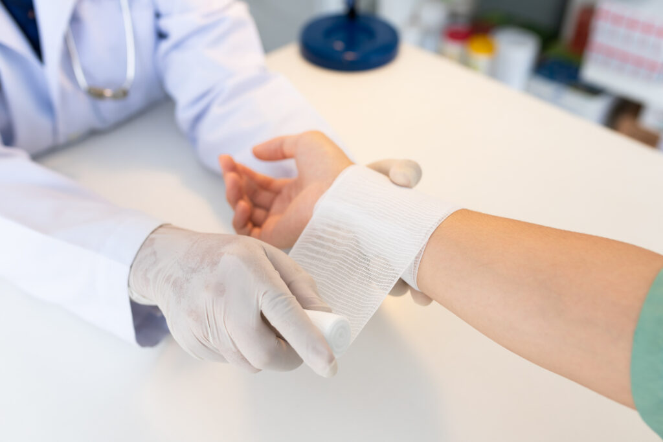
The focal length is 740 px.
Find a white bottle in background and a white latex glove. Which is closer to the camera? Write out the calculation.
White bottle in background: at (515, 55), depth: about 113.7 cm
White latex glove: at (232, 301), depth: about 49.3 cm
Comparison: 49.3 < 113.7
Closer to the camera: white latex glove
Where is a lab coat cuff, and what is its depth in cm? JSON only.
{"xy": [118, 281], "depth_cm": 56.1}
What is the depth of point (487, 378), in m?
0.55
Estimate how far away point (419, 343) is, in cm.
56.7
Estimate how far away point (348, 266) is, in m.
0.56
